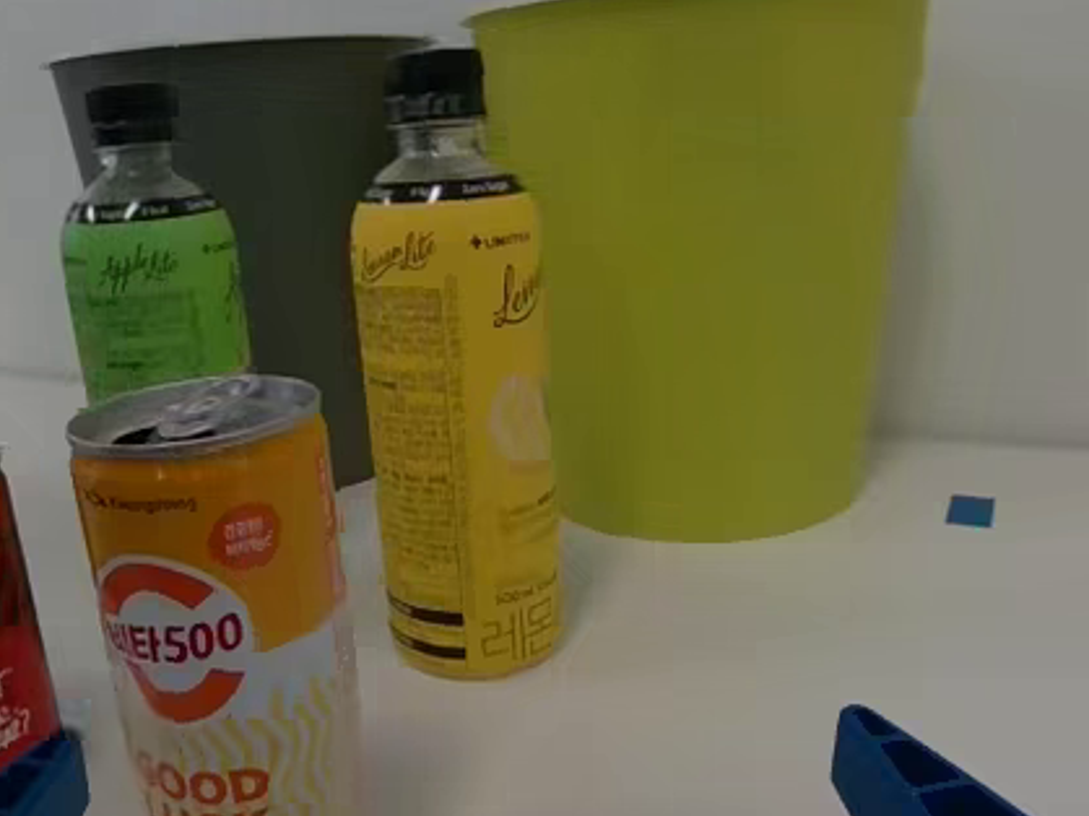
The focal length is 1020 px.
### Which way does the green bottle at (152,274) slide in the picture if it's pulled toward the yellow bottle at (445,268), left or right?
right

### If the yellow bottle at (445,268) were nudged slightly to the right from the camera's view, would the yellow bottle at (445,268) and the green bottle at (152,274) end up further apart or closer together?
further apart

